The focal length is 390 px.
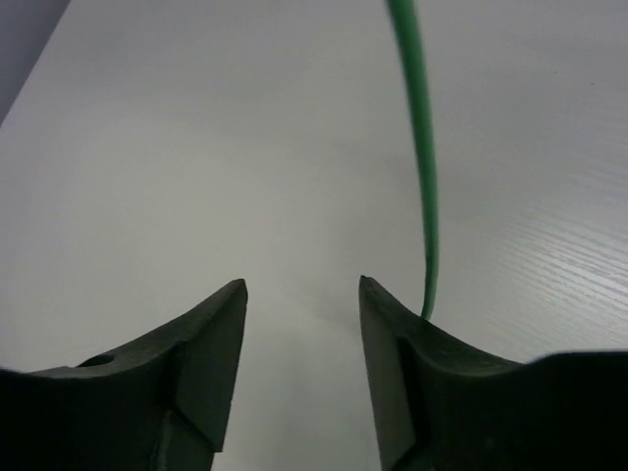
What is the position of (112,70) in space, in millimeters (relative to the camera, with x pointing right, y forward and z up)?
(-207, 389, 171)

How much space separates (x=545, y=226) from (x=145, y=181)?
294 millimetres

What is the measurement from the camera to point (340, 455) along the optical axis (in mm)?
207

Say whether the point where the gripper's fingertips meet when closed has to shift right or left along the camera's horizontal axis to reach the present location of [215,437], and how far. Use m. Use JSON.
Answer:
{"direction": "left", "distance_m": 0.022}

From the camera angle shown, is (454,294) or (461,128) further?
(461,128)

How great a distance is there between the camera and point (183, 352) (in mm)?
80

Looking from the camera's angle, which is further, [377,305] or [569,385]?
[377,305]

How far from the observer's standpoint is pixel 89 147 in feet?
1.216

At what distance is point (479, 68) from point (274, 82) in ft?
0.478

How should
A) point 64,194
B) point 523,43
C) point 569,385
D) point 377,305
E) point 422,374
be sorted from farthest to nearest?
point 64,194 → point 523,43 → point 377,305 → point 422,374 → point 569,385

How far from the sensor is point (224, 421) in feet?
0.363

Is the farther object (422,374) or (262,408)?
(262,408)

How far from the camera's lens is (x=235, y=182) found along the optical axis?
0.936 ft

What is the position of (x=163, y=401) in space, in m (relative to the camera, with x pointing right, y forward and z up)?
(-0.027, 0.069, -0.029)

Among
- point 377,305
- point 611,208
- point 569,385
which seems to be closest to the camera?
point 569,385

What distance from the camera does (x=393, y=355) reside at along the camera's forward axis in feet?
0.273

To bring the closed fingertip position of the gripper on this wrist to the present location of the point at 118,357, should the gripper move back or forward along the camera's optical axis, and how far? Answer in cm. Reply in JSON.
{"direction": "back", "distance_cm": 7.3}

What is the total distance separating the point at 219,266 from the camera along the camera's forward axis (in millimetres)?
272

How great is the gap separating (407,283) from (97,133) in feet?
1.081

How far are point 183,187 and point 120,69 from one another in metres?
0.177

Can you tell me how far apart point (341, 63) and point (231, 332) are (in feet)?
0.727

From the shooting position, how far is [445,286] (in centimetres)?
20.7

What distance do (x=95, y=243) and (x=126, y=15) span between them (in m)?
0.252

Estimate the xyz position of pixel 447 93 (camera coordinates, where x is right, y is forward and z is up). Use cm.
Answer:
(8.0, 23.5, 8.8)

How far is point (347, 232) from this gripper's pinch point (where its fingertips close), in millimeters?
96

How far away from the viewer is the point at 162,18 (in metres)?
0.377

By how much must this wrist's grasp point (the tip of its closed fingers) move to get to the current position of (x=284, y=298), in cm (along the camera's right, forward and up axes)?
(-1.5, 9.6, -1.9)
